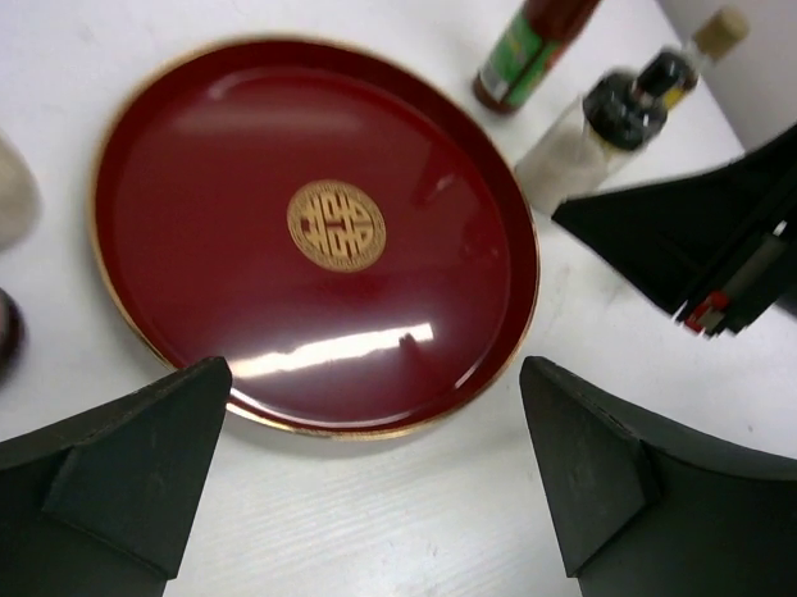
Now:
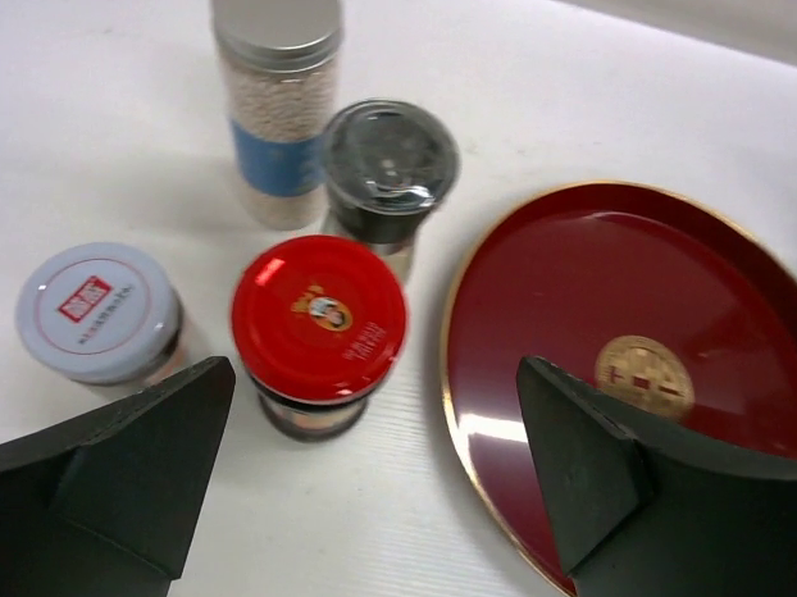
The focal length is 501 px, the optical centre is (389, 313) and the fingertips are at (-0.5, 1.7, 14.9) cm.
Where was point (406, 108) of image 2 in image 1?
out of view
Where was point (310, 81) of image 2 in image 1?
out of view
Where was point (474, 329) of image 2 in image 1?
[140, 226]
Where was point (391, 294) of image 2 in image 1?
out of view
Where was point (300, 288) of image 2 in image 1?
out of view
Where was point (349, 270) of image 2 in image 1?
out of view
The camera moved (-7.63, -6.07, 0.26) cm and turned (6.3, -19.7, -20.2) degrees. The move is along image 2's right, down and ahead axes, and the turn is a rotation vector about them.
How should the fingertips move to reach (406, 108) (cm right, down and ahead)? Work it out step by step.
Match in image 1: out of view, so can't triangulate
Depth ~ 23.0 cm
Right of the camera = (x - centre x) * depth / focal length = (406 - 389) * 23.0 / 501 = 0.8 cm
Down from the camera = (y - centre y) * depth / focal length = (108 - 313) * 23.0 / 501 = -9.4 cm
From the fingertips = (right, down, depth) - fingertips = (0.8, -9.4, 23.0) - (-0.5, 1.7, 14.9) = (1.3, -11.1, 8.1) cm
Between the fingers? no
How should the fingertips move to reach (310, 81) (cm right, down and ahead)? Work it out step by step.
Match in image 1: out of view, so can't triangulate
Depth ~ 23.1 cm
Right of the camera = (x - centre x) * depth / focal length = (310 - 389) * 23.1 / 501 = -3.6 cm
Down from the camera = (y - centre y) * depth / focal length = (81 - 313) * 23.1 / 501 = -10.7 cm
From the fingertips = (right, down, depth) - fingertips = (-3.6, -10.7, 23.1) - (-0.5, 1.7, 14.9) = (-3.1, -12.4, 8.2) cm
Between the fingers? no
